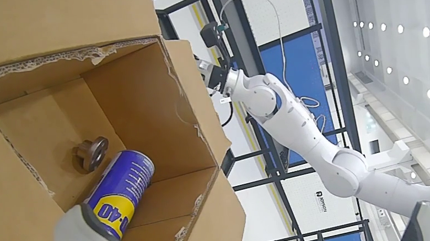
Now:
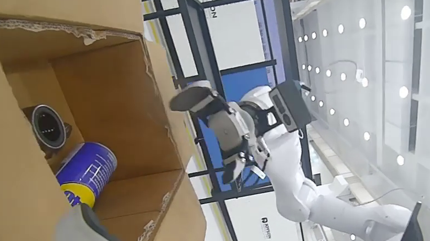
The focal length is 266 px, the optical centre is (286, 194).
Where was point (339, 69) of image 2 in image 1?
[396, 21]
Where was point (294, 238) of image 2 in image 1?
[350, 210]
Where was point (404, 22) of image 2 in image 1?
out of view
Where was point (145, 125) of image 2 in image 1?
[176, 126]
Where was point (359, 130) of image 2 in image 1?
[422, 87]
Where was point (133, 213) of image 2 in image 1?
[168, 218]
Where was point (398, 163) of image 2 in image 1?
out of view
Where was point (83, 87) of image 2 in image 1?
[115, 97]
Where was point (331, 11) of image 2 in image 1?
out of view
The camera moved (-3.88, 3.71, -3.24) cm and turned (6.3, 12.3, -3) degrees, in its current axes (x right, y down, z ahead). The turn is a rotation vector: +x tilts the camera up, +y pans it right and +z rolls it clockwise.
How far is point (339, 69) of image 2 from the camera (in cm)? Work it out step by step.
Match in image 1: (396, 21)
Lens distortion: too large to triangulate
Depth by eye: about 620.5 cm
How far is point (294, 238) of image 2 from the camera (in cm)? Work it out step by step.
Match in image 1: (350, 210)
Lens distortion: small
Corrected for the turn = (350, 210) rotated by (-6.3, -12.3, 3) degrees = (290, 241)
Parallax in x = 290 - 294 = -4 px, too small to triangulate
Depth by eye: about 382.2 cm
